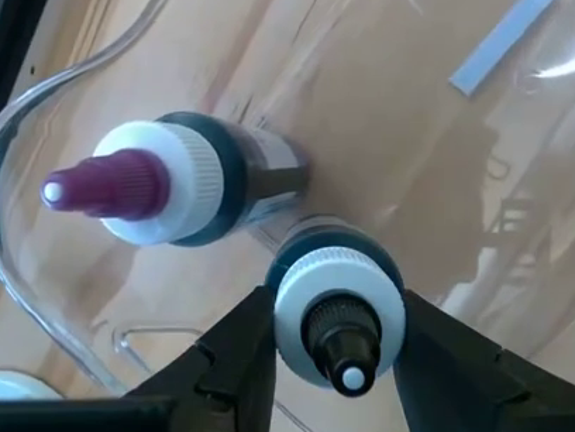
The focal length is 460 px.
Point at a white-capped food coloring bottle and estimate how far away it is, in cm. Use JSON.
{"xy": [338, 315], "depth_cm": 8.4}
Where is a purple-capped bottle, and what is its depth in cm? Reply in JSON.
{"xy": [165, 199], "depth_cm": 9.1}
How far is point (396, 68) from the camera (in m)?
0.17
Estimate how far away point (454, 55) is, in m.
0.17
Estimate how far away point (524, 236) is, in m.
0.17
